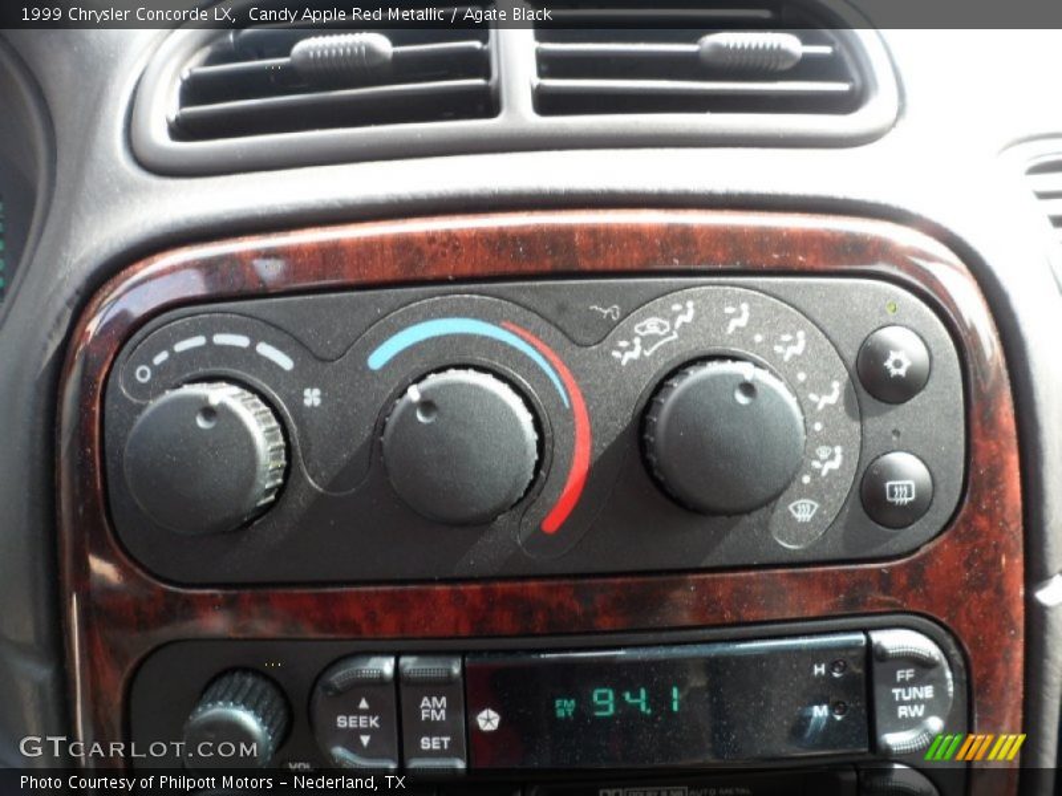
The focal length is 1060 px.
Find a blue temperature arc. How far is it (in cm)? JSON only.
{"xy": [452, 329], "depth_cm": 24.8}
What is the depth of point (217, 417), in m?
0.236
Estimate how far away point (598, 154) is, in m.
0.257
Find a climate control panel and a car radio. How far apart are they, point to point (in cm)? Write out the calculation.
Climate control panel: pixel (535, 430), depth ≈ 24.6 cm
Car radio: pixel (556, 703), depth ≈ 25.2 cm
Gap across the image ≈ 6.5 cm
Depth gap = 25.2 - 24.6 = 0.6 cm
Distance = √(gap across the image² + depth gap²) = √(6.5² + 0.6²) = 6.5 cm
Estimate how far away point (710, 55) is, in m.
0.261
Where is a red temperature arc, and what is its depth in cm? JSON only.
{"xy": [579, 435], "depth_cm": 24.7}
